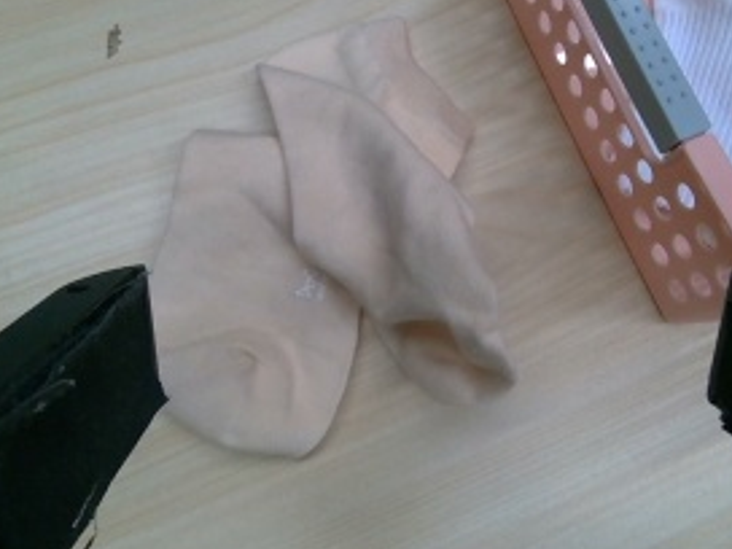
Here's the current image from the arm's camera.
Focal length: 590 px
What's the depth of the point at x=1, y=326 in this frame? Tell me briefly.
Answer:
Maybe 231 mm.
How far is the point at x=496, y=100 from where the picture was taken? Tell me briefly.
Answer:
Looks like 255 mm.
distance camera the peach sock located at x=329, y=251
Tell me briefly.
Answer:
About 222 mm from the camera.
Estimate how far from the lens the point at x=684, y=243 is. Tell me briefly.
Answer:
The point at x=684, y=243 sits about 207 mm away.
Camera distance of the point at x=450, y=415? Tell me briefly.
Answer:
Somewhere near 231 mm.
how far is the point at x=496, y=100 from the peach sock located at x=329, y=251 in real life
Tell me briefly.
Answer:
Just about 104 mm.
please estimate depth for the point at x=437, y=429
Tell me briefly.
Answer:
Roughly 230 mm from the viewpoint.
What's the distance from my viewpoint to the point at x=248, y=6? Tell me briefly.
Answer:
I'd say 259 mm.
